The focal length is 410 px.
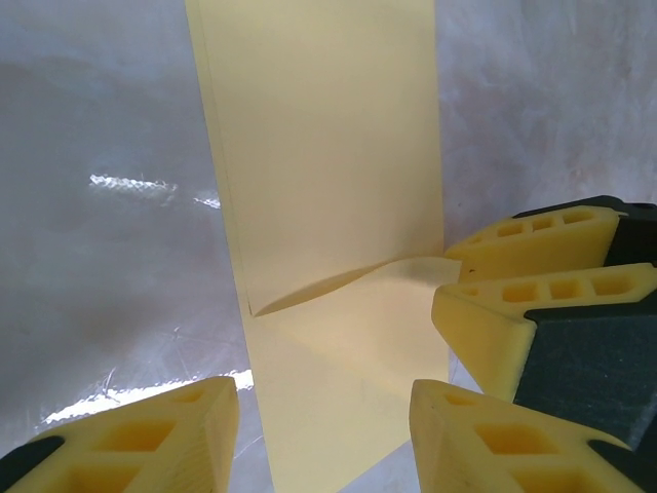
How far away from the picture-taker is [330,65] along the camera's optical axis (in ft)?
0.430

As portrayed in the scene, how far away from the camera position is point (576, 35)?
218 mm

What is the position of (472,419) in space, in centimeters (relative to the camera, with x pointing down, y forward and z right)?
(3.0, 7.0, 2.6)

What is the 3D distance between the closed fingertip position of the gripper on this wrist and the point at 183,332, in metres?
0.049

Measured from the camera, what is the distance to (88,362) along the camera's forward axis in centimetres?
10.4

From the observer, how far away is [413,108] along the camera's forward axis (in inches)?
6.14

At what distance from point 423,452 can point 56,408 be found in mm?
90

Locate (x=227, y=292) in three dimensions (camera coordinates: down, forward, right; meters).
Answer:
(0.013, 0.123, -0.029)

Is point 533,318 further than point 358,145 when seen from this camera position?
No

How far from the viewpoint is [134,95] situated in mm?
100

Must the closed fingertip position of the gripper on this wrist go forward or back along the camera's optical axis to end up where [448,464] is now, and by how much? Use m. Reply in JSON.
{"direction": "back", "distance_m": 0.026}

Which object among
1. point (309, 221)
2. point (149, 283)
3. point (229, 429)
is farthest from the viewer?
point (309, 221)

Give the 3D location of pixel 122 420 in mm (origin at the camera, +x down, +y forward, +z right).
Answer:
(30, 70, -35)

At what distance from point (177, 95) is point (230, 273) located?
5.2 cm

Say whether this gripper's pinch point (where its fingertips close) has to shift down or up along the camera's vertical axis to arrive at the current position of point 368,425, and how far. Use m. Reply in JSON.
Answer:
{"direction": "down", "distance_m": 0.041}

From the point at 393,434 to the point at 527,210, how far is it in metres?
0.137

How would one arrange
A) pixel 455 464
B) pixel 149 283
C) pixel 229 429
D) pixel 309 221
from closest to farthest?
pixel 455 464
pixel 229 429
pixel 149 283
pixel 309 221

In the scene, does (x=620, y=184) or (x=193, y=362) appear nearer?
(x=193, y=362)

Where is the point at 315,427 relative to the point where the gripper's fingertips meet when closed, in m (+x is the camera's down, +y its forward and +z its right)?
(0.034, 0.060, -0.003)

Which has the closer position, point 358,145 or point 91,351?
point 91,351

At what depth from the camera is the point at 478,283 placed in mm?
129

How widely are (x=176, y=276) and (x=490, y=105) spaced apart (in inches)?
6.16

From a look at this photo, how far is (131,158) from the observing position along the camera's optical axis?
0.334 feet

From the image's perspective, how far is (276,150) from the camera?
125 mm

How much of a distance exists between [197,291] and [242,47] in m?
0.071

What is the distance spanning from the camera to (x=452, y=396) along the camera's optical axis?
8.0 cm
